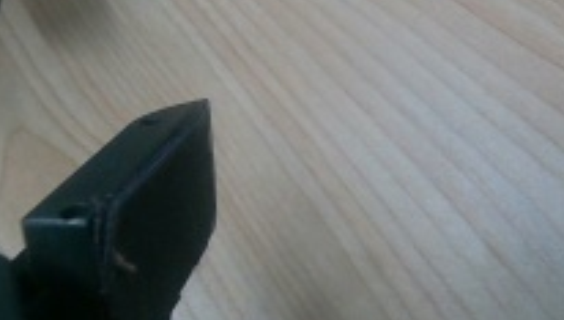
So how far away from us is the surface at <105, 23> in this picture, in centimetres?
18.6 cm.
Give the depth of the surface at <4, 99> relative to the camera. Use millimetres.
I'd estimate 176 mm.
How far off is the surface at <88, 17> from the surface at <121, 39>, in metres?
Somewhere around 0.017 m.
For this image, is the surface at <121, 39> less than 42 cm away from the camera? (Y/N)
Y
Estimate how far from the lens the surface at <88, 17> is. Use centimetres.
19.0 cm.
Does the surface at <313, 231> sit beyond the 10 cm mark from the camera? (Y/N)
Y
